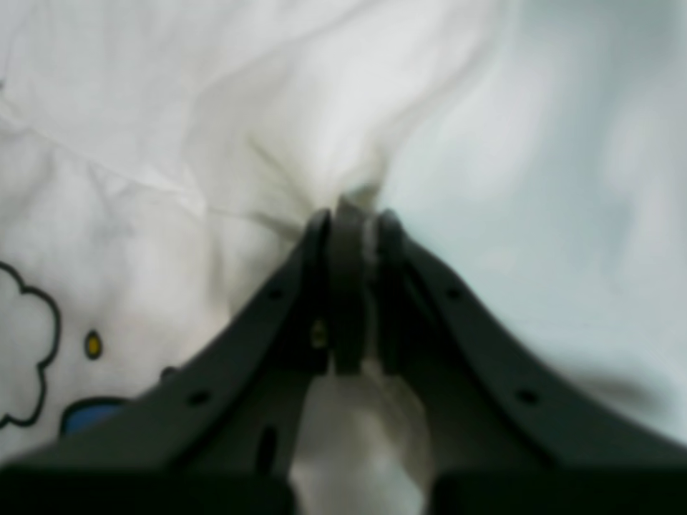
1. How much distance lies between the point at (479, 353) and the point at (181, 415), point to point? Answer in metres.
0.048 metres
2. the depth at the point at (213, 417)? Answer in metres.
0.057 metres
3. Tell me which of the point at (181, 415) and the point at (571, 58) sits nearer to the lens.
The point at (181, 415)
